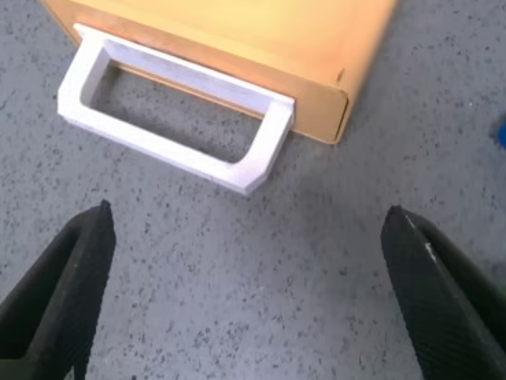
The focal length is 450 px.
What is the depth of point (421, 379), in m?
0.267
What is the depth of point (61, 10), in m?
0.273
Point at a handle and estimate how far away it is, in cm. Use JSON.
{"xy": [242, 174], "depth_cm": 25.9}
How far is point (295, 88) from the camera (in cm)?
23.9
